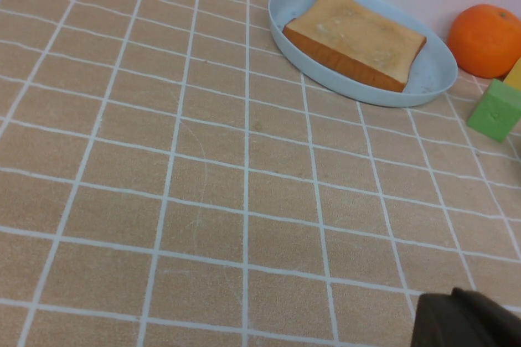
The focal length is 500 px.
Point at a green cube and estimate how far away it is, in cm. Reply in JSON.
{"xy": [499, 109], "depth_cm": 43.7}
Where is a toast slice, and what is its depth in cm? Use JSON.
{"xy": [364, 46], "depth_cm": 45.0}
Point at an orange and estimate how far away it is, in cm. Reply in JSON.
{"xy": [487, 37], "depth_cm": 49.5}
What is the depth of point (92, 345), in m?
0.219
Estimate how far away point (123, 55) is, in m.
0.397
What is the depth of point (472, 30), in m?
0.500
